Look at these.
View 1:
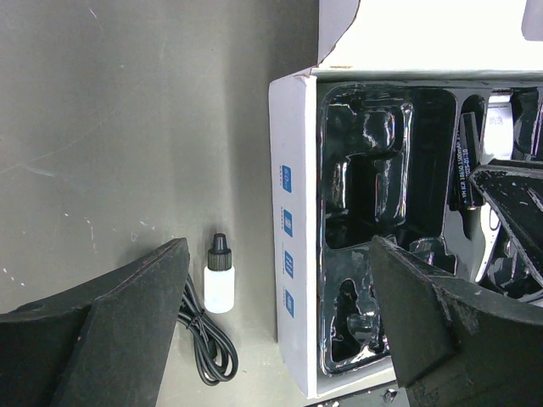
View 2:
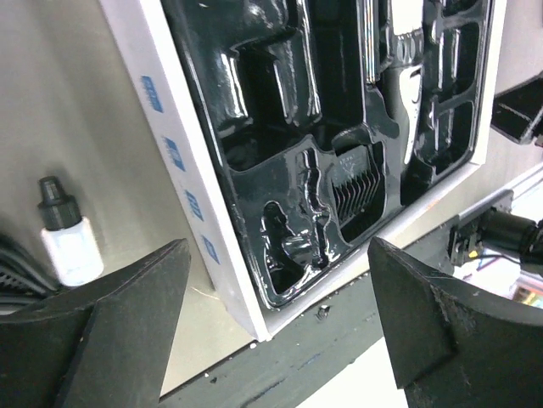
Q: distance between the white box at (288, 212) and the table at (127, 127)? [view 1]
It comes to 0.109 meters.
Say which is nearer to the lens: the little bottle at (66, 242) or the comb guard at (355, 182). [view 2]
It looks like the little bottle is nearer.
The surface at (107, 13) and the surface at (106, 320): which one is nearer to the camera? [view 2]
Going with the surface at (106, 320).
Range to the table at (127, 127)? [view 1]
Depth: 0.194 meters.
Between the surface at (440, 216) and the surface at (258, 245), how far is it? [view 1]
Close to 0.135 meters.
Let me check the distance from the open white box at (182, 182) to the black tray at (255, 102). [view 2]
0.066 meters or so.
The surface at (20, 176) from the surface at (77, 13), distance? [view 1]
Roughly 0.092 meters.
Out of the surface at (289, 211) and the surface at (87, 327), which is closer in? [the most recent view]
The surface at (87, 327) is nearer the lens.
